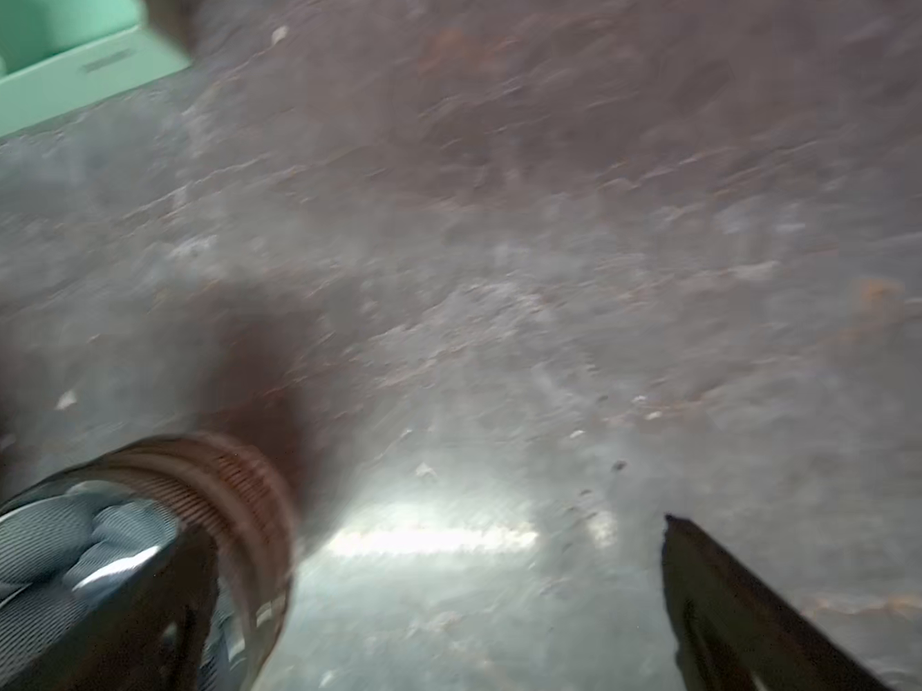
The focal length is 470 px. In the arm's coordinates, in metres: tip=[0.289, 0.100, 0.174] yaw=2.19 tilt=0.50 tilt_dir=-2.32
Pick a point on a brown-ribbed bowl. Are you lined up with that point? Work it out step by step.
Brown-ribbed bowl: at (243, 490)
Going straight down, the gripper lands at: (468, 393)
Gap right in the image ≈ -0.092 m
Gap up in the image ≈ -0.028 m
Image right, in the arm's axes = (cos(yaw), sin(yaw)) = (cos(2.19), sin(2.19)) = (-0.580, 0.814)
Image up, in the arm's axes = (-sin(yaw), cos(yaw)) = (-0.814, -0.580)
Move = gap right * image right + gap up * image up = -0.092 * (-0.580, 0.814) + (-0.028) * (-0.814, -0.580) = (0.076, -0.059) m
New position = tip + move = (0.289, 0.100) + (0.076, -0.059) = (0.365, 0.041) m
Distance to move = sqrt(0.076^2 + (-0.059)^2) = 0.096 m
Lined up (within 0.02 m)? 0.096 >= 0.02, so no
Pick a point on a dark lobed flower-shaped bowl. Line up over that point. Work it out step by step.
Dark lobed flower-shaped bowl: at (63, 540)
Going straight down, the gripper lands at: (468, 393)
Gap right in the image ≈ -0.166 m
Gap up in the image ≈ -0.047 m
Image right, in the arm's axes = (cos(yaw), sin(yaw)) = (cos(2.19), sin(2.19)) = (-0.580, 0.814)
Image up, in the arm's axes = (-sin(yaw), cos(yaw)) = (-0.814, -0.580)
Move = gap right * image right + gap up * image up = -0.166 * (-0.580, 0.814) + (-0.047) * (-0.814, -0.580) = (0.135, -0.108) m
New position = tip + move = (0.289, 0.100) + (0.135, -0.108) = (0.424, -0.008) m
Distance to move = sqrt(0.135^2 + (-0.108)^2) = 0.173 m
Lined up before moving (within 0.02 m)? 0.173 >= 0.02, so no
